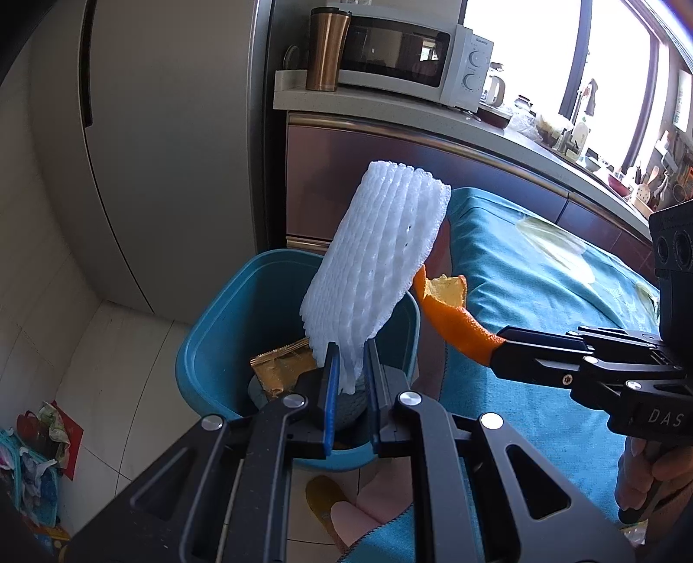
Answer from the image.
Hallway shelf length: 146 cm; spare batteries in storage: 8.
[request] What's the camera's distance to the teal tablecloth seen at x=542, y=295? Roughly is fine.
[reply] ~224 millimetres.
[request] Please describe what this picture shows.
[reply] In a kitchen, one black gripper holds a white foam mesh sleeve over a blue bin while another, held by a hand at the right, grips a piece of orange peel.
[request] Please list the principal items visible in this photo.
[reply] A blue bin, a white foam mesh sleeve, a gold wrapper, a piece of orange peel, two black grippers, a blue tablecloth, a microwave, a brown tumbler and a grey refrigerator are visible.
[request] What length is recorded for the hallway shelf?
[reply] 146 cm
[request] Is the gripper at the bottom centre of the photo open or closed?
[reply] Nearly closed, gripping an object
